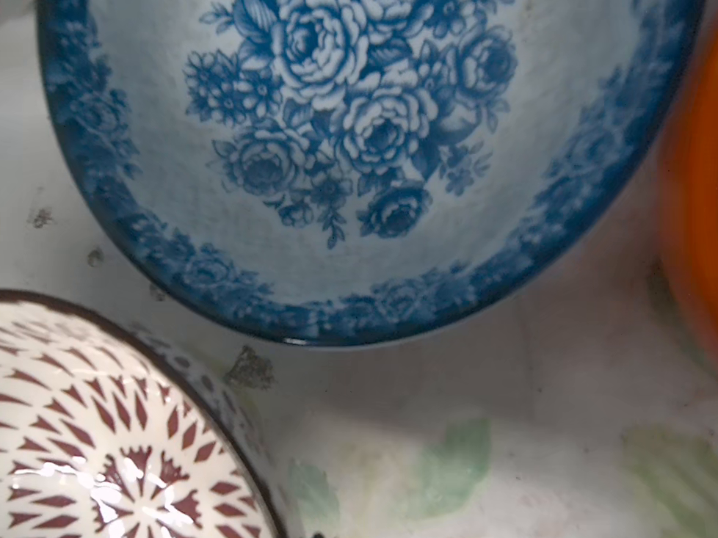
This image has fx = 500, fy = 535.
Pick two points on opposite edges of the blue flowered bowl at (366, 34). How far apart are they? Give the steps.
Real size ≈ 10.8 cm
Edges: (46, 88), (674, 88)
Size in pixels = 674 - 46 = 628 px
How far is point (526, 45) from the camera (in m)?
0.110
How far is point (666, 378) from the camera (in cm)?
12.7
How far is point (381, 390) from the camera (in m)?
0.146
